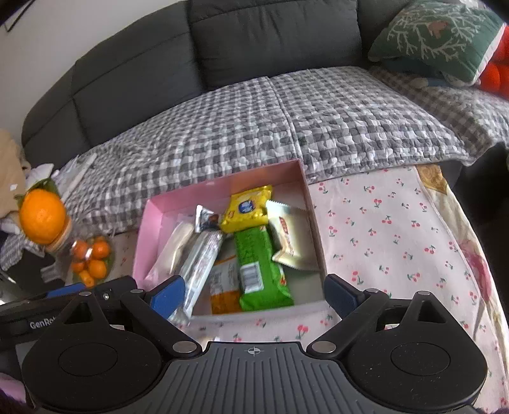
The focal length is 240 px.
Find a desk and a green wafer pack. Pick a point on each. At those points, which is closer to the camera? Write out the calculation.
Desk: pixel (382, 229), depth ≈ 29.0 cm
Green wafer pack: pixel (259, 267), depth ≈ 24.9 cm
Depths: 24.9 < 29.0
Closer to the camera: green wafer pack
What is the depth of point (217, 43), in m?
0.608
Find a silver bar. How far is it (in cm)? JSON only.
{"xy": [203, 254], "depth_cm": 28.6}
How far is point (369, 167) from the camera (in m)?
0.334
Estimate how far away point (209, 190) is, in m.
0.357
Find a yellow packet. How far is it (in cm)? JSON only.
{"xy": [248, 208], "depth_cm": 30.2}
